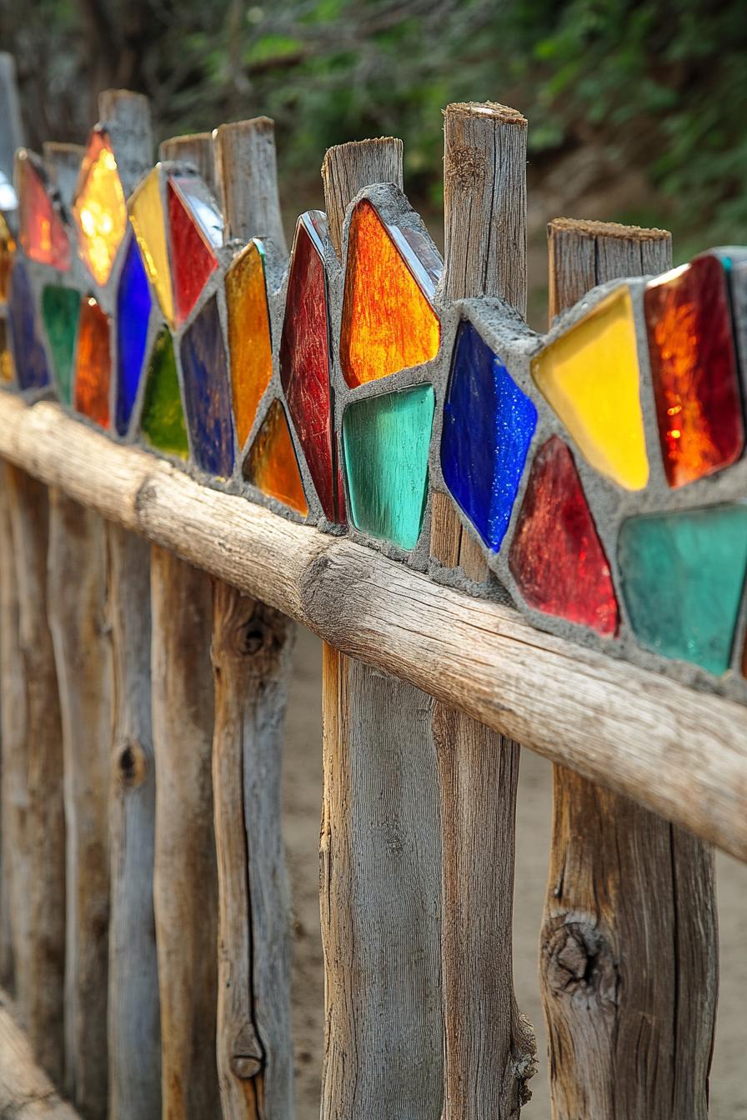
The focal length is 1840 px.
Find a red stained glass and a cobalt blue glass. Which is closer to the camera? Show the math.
Red stained glass: at (309, 365), depth ≈ 131.3 cm
Cobalt blue glass: at (483, 436), depth ≈ 114.6 cm
Comparison: 114.6 < 131.3
Closer to the camera: cobalt blue glass
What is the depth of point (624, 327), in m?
1.029
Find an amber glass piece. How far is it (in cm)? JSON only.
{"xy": [248, 335], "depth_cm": 138.9}
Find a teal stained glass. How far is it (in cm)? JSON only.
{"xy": [388, 462], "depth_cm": 124.7}
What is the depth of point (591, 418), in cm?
105.9
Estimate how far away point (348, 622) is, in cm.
125.3
